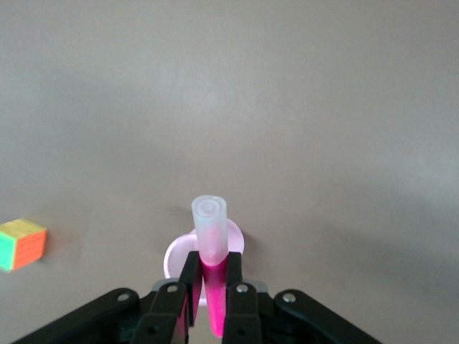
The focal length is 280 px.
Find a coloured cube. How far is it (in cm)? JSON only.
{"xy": [21, 244], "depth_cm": 47.1}
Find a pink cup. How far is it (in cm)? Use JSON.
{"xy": [173, 256], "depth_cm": 36.7}
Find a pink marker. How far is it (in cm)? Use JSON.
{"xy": [214, 275], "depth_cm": 15.3}
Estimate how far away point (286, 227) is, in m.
0.406
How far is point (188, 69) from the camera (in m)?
0.410
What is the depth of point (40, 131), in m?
0.486
